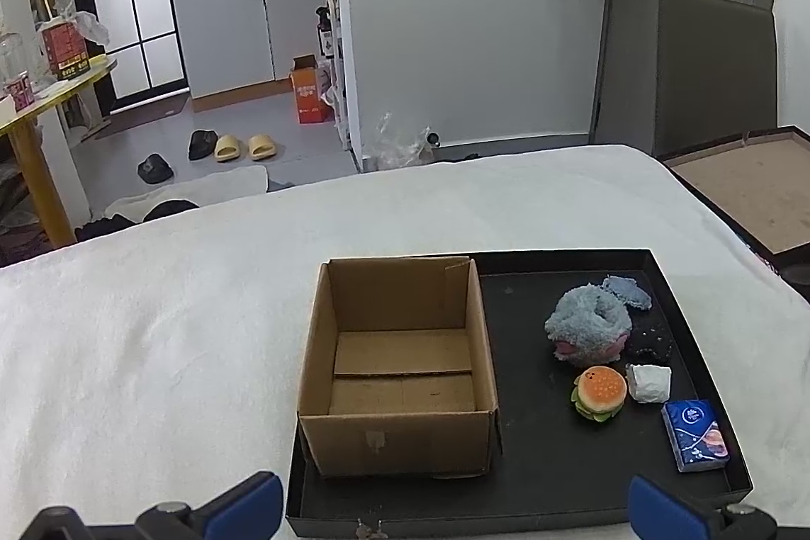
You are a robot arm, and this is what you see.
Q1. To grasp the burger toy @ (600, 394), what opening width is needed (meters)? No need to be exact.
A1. 0.05 meters.

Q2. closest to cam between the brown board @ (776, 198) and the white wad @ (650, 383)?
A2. The white wad.

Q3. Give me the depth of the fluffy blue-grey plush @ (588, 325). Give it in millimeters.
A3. 491 millimeters.

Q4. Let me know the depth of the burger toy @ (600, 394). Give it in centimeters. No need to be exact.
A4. 47 centimeters.

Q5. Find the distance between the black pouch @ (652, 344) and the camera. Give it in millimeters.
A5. 536 millimeters.

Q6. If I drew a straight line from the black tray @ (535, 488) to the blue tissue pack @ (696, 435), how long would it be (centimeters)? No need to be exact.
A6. 16 centimeters.

